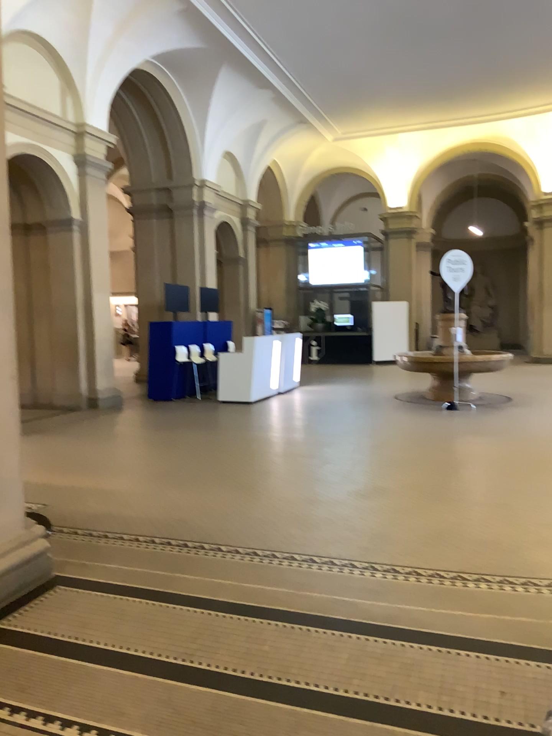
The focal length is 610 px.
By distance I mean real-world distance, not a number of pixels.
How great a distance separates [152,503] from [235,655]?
2.17 meters

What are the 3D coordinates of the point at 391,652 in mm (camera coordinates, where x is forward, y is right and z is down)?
(2656, 503, 1268)

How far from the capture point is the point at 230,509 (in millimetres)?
4586

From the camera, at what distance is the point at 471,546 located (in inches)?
150

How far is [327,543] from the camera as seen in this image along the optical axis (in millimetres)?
3951

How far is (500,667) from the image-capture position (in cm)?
251

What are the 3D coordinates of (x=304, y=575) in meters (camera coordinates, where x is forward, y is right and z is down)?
(3.49, 0.17, 1.22)

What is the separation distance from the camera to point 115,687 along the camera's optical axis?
243 centimetres

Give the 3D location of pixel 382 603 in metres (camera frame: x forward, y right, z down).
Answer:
(3.11, 0.55, 1.24)

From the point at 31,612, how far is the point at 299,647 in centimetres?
138

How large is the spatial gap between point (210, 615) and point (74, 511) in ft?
6.12

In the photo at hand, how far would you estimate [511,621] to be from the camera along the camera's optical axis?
287 centimetres

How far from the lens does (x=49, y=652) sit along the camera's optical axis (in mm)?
2707

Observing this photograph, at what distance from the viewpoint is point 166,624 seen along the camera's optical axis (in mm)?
2941

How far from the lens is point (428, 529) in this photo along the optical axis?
4.12m
